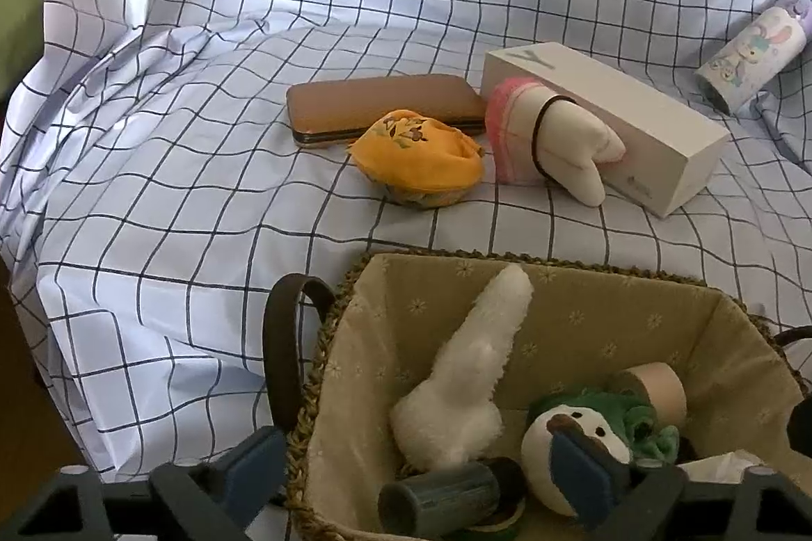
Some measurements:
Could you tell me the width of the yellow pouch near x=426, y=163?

0.065 metres.

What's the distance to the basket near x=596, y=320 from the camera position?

0.286 metres.

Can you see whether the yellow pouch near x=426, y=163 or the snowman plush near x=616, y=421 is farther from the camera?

The yellow pouch.

